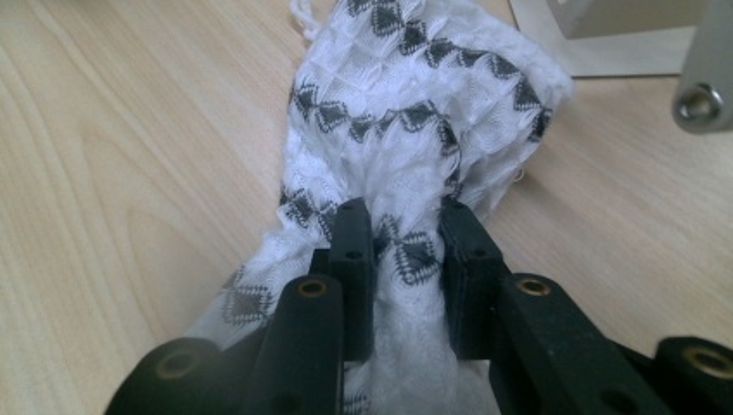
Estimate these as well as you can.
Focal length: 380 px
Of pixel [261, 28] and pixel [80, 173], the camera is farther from pixel [261, 28].
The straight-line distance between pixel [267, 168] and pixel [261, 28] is 3 inches.
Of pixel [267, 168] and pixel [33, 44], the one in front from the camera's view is pixel [267, 168].
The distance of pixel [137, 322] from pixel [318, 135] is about 3 inches.
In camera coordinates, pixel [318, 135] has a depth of 4 inches.
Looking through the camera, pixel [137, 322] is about 4 inches away.
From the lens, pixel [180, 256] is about 5 inches away.
